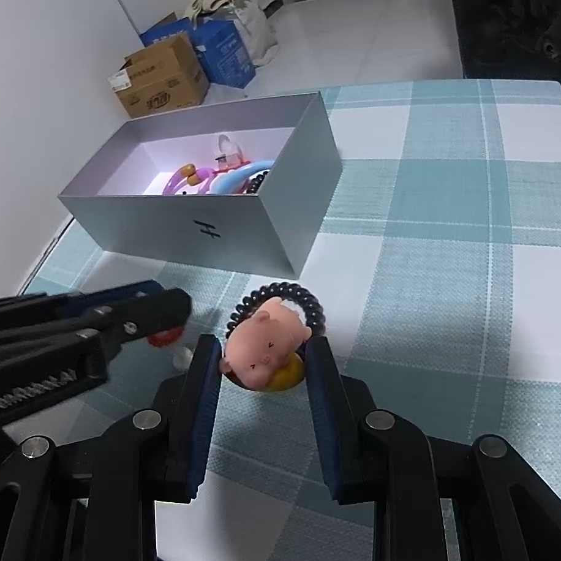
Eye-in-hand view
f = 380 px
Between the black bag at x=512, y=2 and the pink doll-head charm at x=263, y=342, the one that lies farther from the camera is the black bag.
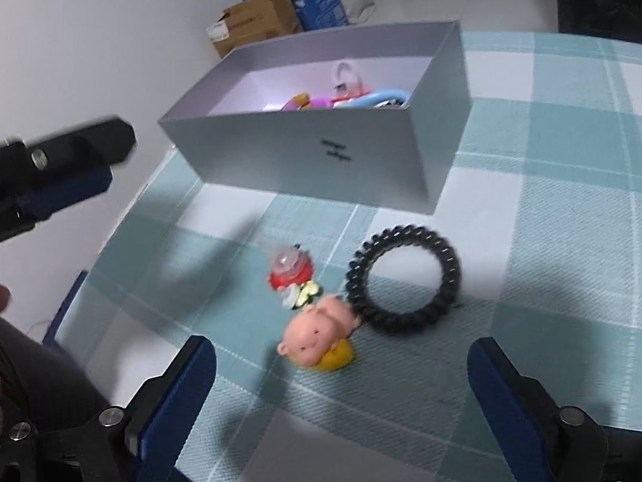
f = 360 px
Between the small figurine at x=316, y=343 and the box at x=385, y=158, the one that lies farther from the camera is the box.
